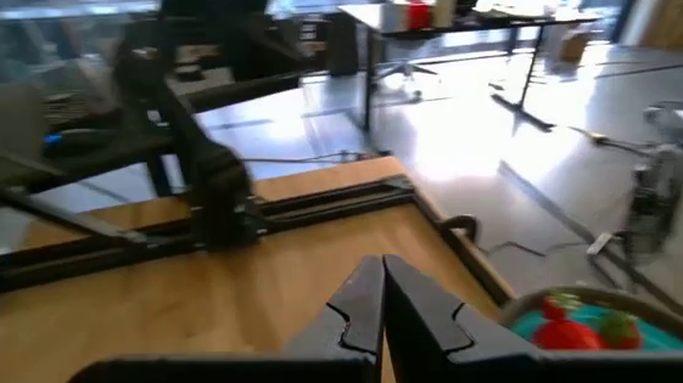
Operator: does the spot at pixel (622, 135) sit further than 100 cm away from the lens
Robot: yes
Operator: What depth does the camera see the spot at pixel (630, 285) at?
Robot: 167.1 cm.
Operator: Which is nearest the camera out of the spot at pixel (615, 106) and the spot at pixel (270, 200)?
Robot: I'd say the spot at pixel (270, 200).
